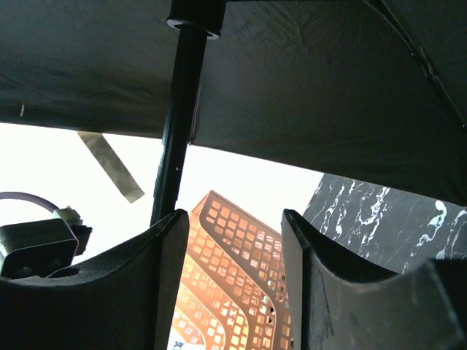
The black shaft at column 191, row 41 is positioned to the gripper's left.
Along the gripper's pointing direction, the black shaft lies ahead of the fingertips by 0.05 meters.
